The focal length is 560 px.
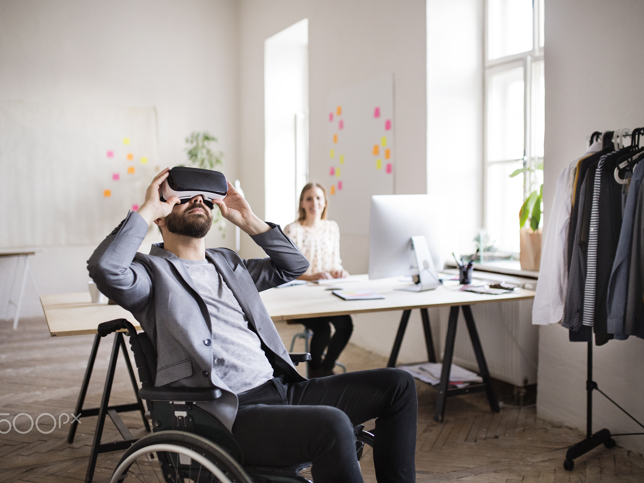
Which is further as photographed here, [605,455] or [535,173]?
[535,173]

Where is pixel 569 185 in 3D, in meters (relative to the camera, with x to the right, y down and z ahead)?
(1.15, -0.26, 2.58)

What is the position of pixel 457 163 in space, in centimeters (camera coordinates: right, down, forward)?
(95, -55, 393)

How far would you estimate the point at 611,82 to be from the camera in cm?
267

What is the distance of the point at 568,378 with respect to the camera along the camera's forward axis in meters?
2.95

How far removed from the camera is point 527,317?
3.26m

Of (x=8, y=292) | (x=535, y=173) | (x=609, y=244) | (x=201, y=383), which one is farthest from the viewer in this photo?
(x=8, y=292)

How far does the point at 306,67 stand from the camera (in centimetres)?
629

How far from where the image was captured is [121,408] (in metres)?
2.90

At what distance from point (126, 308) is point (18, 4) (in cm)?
540

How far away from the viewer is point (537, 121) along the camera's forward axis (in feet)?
11.9

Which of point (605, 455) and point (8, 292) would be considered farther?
point (8, 292)

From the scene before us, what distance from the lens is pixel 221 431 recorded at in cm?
155

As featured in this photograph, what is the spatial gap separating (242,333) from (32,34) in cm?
533

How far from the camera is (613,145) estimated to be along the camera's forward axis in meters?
2.54

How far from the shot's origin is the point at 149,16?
620 centimetres

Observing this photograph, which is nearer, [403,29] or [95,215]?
[403,29]

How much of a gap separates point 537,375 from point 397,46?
2.46 meters

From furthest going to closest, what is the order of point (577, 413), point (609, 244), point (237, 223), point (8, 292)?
point (8, 292)
point (577, 413)
point (609, 244)
point (237, 223)

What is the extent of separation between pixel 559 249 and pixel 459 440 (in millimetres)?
1052

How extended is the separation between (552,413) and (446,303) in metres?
0.93

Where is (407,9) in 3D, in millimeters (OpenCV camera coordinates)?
(608, -1641, 3963)

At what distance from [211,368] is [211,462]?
25 cm
